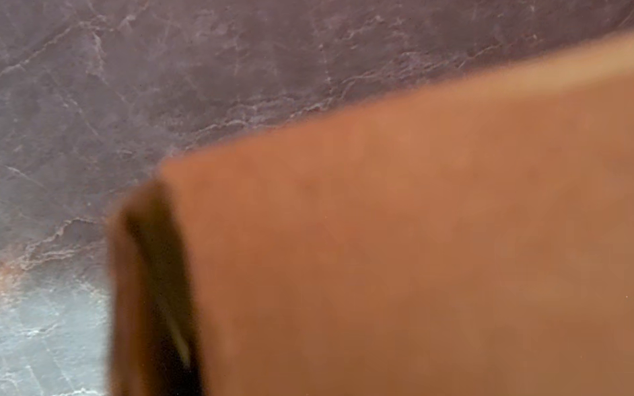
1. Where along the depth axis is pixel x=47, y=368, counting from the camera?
0.145 metres
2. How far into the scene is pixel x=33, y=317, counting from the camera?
0.144 metres
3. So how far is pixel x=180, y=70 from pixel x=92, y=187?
0.049 metres
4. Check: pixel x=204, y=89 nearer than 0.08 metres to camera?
no
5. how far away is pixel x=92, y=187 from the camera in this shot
0.151 metres
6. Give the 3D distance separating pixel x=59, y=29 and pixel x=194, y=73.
0.048 metres
